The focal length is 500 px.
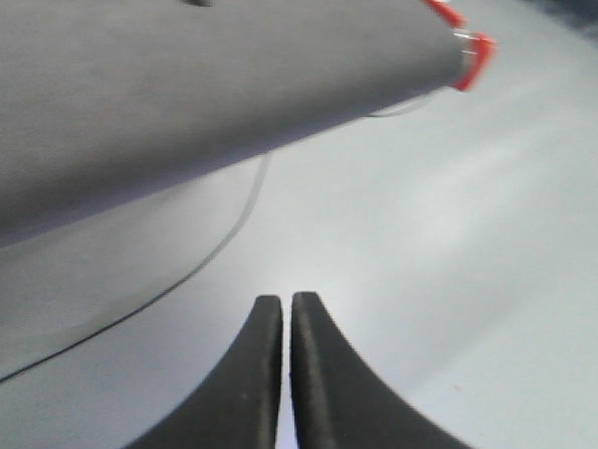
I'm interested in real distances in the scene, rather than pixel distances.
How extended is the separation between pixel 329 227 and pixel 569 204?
0.854m

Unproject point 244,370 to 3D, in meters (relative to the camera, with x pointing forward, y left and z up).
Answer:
(0.071, 0.008, -0.021)

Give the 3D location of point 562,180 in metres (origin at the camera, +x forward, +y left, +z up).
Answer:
(1.734, -0.902, 0.151)

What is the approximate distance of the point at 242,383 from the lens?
0.227ft

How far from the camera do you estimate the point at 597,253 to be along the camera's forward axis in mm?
1552

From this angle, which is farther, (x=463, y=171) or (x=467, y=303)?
(x=463, y=171)

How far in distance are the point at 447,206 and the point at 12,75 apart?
4.235 ft

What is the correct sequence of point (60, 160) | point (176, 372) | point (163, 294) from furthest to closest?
point (163, 294) > point (176, 372) > point (60, 160)

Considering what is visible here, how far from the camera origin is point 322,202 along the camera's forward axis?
4.684 feet

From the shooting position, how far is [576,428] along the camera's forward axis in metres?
1.198

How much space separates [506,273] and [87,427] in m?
1.115

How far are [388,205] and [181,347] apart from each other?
2.386ft

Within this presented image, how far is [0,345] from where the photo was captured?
105.3cm

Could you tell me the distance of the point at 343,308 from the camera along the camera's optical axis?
48.73 inches

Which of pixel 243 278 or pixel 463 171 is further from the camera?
pixel 463 171

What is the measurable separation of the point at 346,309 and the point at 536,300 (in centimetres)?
54.7

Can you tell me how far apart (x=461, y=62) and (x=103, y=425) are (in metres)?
0.925

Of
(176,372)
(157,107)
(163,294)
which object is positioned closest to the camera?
(157,107)

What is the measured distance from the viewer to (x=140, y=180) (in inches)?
17.34

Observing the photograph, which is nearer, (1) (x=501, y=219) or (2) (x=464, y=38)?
(2) (x=464, y=38)

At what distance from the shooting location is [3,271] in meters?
1.143

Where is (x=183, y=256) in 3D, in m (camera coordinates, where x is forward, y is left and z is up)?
(1.215, 0.283, -0.078)

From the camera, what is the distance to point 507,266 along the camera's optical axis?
1.438 m
